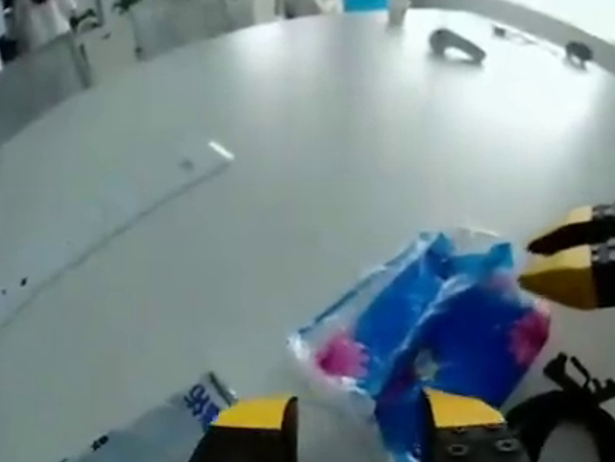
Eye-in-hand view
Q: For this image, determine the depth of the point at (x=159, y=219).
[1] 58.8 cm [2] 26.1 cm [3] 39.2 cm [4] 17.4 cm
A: 2
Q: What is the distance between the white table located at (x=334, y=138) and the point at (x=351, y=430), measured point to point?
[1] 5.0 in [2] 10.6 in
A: 2
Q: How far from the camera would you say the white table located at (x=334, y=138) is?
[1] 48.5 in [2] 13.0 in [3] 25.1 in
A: 2
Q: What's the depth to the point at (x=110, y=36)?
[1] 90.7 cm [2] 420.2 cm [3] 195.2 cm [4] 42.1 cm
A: 3
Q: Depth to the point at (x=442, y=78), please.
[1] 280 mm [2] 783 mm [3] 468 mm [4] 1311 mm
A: 3
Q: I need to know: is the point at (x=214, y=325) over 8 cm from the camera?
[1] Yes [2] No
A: 1
